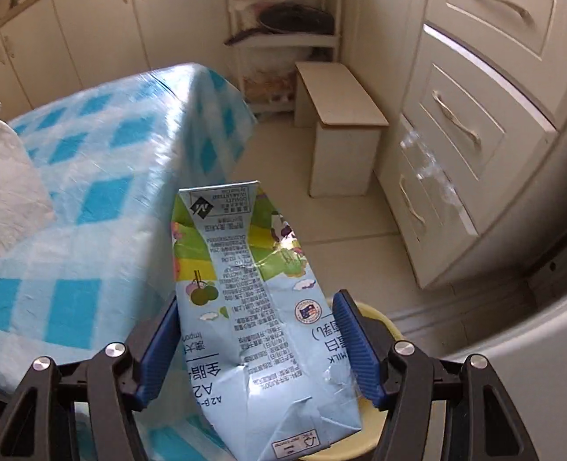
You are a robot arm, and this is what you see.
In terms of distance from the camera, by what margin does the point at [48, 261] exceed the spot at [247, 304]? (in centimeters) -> 6.8 cm, approximately.
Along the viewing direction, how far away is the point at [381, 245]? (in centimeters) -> Depth: 69.0 cm.
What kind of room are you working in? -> A kitchen
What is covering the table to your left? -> A blue and white checked cloth is on the table.
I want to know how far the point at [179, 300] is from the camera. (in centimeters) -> Somewhere near 10.0 cm.
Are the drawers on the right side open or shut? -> Shut
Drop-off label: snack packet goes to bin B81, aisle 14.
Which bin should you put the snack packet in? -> Bin B81
